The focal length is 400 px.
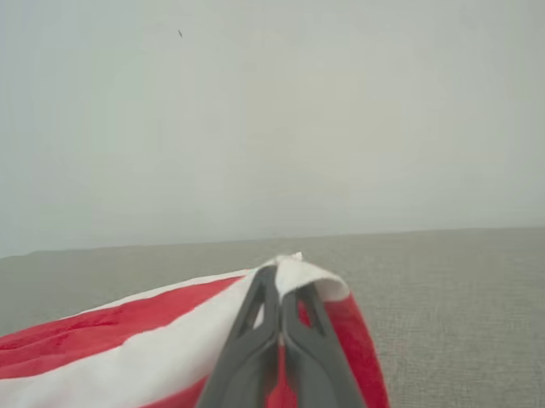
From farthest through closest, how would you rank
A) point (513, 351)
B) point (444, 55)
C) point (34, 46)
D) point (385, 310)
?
point (34, 46) > point (444, 55) > point (385, 310) > point (513, 351)

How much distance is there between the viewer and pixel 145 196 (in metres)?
0.745

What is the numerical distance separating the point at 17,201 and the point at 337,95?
690 mm

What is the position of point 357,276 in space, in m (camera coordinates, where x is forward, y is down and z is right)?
(0.362, 0.067, 0.080)

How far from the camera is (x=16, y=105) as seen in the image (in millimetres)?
764

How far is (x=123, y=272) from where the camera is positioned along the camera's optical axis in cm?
50.9

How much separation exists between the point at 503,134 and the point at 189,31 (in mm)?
458

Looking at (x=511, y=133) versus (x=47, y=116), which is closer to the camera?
(x=511, y=133)

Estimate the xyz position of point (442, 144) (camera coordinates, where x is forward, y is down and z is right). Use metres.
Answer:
(0.552, -0.082, 0.236)

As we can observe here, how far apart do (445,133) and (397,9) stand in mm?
166

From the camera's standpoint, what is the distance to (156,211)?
749 mm

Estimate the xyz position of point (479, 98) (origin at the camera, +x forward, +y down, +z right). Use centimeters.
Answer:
(52.0, -13.6, 26.8)

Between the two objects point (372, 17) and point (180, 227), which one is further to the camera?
point (180, 227)

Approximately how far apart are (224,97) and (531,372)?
1.784ft

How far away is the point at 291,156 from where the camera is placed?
628 millimetres

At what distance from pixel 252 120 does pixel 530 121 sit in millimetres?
382

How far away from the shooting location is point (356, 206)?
2.035 ft

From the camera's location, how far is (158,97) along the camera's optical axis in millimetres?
672

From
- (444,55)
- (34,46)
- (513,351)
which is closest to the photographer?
(513,351)

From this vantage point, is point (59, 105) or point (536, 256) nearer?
point (536, 256)

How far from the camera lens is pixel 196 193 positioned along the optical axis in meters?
0.707

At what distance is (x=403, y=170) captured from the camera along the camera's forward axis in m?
0.579

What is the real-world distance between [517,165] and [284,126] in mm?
330
